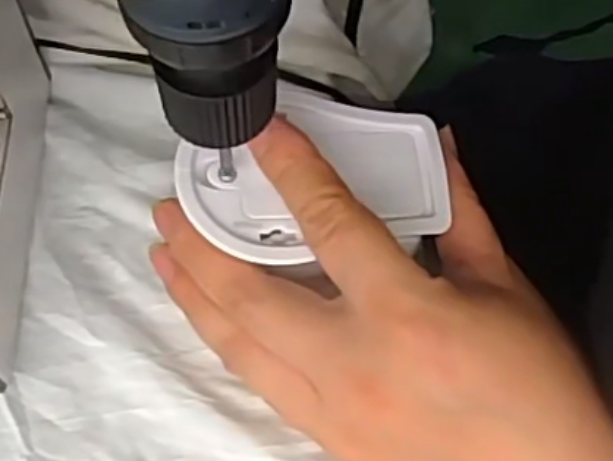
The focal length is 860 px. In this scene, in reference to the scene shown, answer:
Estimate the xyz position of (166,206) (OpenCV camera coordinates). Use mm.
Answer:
(-47, -8, 289)

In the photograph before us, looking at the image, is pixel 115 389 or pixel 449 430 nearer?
pixel 449 430

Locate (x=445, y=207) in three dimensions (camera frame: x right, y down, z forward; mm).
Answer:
(46, -8, 284)

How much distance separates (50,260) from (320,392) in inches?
4.68

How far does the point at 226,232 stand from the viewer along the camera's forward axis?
270 millimetres

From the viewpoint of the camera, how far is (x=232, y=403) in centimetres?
30.0

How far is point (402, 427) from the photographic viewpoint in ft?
0.837

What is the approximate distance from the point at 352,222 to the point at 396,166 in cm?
4.2

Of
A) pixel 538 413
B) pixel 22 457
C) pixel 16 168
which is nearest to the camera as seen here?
pixel 538 413

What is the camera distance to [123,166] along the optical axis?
0.328m

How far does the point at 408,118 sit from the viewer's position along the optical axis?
29.5 centimetres

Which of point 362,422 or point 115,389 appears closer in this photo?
point 362,422

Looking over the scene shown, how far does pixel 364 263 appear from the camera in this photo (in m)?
0.251

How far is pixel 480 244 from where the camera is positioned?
0.932ft

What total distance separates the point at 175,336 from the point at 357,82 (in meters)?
0.130

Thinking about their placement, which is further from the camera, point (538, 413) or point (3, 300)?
point (3, 300)

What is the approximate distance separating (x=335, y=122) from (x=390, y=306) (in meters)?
0.075

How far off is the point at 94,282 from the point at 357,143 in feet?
0.359

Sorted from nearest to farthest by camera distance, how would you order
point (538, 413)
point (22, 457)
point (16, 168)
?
point (538, 413) < point (22, 457) < point (16, 168)

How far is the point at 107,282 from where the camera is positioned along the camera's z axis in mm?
317

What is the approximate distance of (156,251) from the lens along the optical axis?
0.299 metres

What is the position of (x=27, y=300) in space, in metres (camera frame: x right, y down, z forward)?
(-0.101, 0.025, 0.312)
